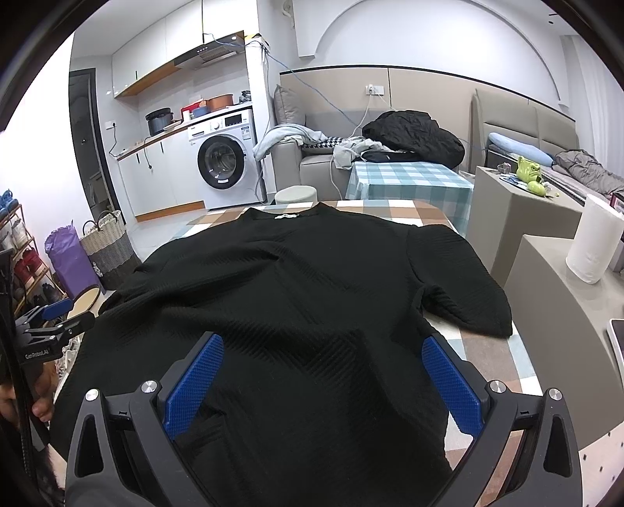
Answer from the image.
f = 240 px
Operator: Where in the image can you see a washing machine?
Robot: (226, 156)
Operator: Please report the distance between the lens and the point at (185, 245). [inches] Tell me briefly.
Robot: About 17.2 inches from the camera.
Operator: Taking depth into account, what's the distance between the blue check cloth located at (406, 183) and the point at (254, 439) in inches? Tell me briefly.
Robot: Looks like 43.5 inches.
